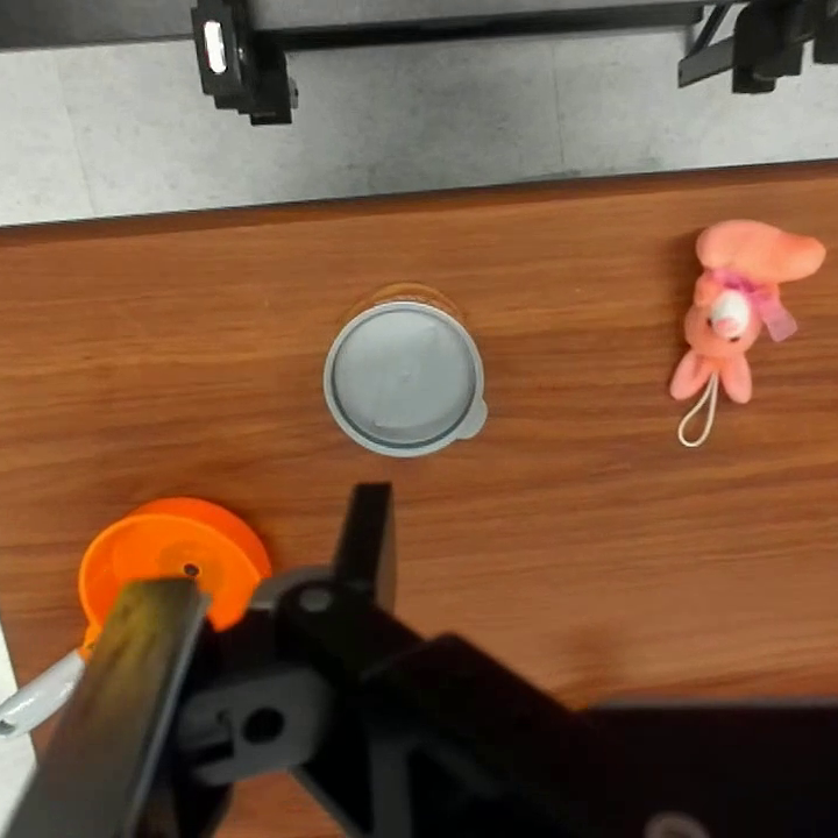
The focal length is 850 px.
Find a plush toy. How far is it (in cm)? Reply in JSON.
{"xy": [758, 257], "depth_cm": 38.0}
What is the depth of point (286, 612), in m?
0.113
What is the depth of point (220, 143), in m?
1.042
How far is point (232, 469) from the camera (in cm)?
41.1
